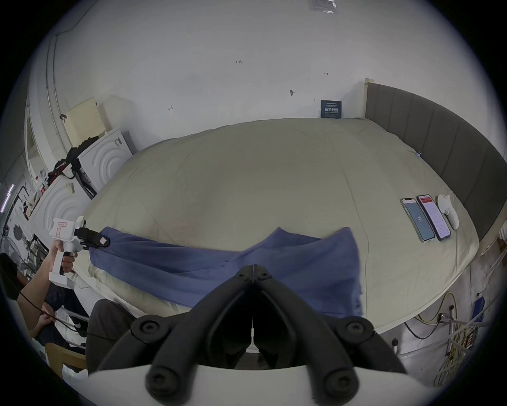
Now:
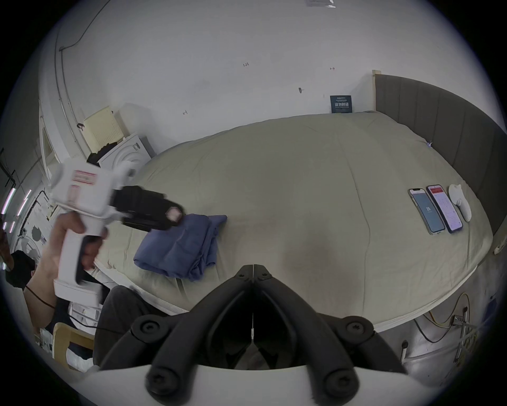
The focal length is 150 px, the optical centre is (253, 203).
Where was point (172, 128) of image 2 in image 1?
[156, 124]
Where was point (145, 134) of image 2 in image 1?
[128, 129]
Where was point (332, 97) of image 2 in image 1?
[322, 102]
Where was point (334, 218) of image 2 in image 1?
[333, 228]
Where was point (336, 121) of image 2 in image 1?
[327, 126]
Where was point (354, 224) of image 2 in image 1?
[352, 234]
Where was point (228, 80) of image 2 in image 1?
[218, 77]
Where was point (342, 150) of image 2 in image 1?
[335, 157]
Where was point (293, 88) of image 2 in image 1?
[284, 91]
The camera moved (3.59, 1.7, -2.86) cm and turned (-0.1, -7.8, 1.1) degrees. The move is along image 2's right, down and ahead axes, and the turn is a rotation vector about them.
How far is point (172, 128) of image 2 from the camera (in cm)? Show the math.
Match in image 1: (156, 124)
Lens distortion: too large to triangulate
Depth ≈ 121.9 cm
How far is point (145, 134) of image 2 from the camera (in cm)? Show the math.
Match in image 1: (128, 129)
Lens distortion: too large to triangulate
Depth ≈ 128.7 cm
